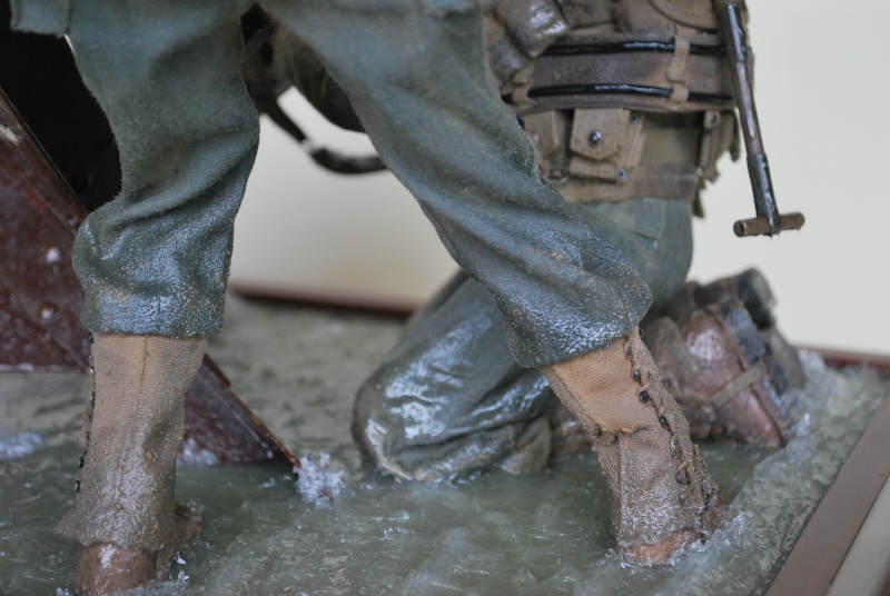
Input: Depth reading at the wet trousers at pixel (476, 369)?
Output: 324mm
